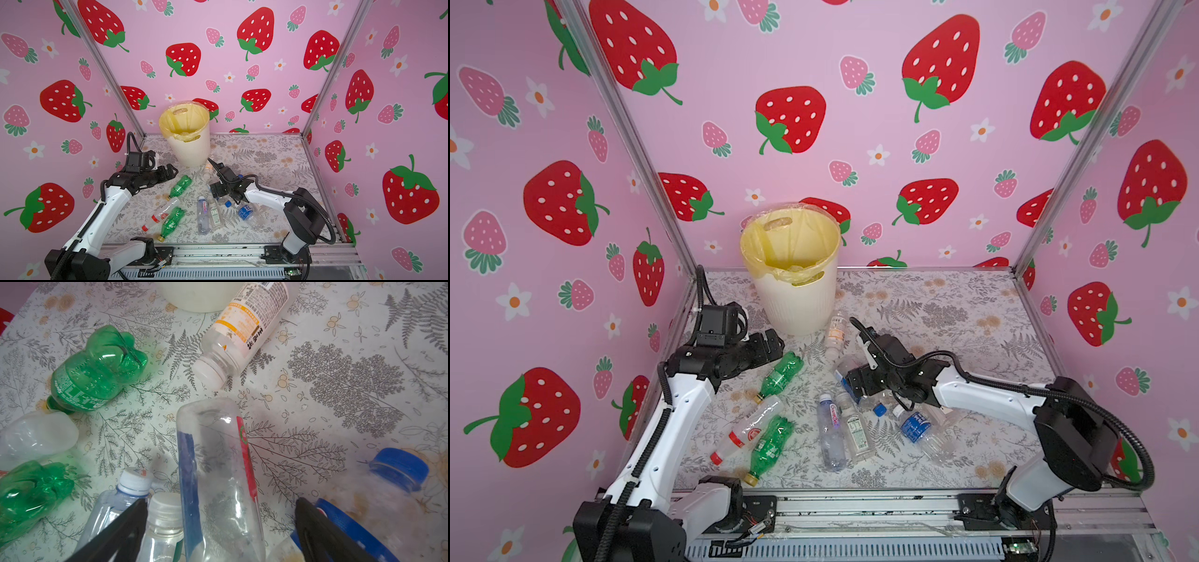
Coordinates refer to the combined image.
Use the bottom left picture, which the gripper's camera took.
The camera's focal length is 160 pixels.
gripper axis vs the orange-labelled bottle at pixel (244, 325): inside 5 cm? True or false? false
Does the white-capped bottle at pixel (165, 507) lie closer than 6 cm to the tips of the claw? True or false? false
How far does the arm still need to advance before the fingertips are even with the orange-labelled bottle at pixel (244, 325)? 5 in
